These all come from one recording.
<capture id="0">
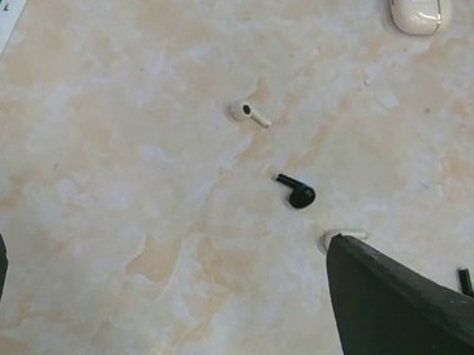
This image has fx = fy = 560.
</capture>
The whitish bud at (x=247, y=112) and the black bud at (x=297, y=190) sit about 6.8 cm from each other.
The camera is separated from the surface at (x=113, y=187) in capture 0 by 39.0 cm.
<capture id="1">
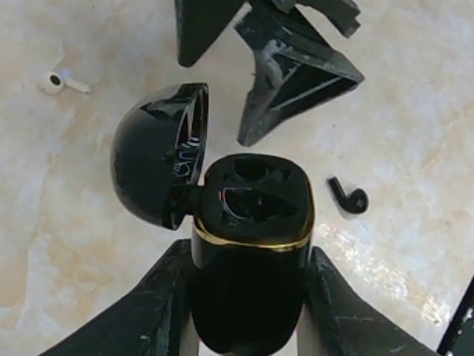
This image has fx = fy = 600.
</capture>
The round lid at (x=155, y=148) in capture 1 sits 11.3 cm from the camera.
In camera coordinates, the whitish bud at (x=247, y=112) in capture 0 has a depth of 41.9 cm.
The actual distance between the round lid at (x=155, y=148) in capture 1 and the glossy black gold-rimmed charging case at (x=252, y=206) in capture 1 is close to 2.2 cm.
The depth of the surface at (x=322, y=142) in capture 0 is 42.8 cm.
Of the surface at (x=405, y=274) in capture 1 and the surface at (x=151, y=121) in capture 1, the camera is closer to the surface at (x=151, y=121) in capture 1.
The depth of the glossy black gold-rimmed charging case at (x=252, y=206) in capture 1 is 10.7 cm.
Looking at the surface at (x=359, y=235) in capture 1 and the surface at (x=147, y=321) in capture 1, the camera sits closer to the surface at (x=147, y=321) in capture 1.
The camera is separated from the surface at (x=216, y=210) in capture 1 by 10.5 cm.
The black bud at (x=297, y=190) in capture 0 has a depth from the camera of 40.5 cm.
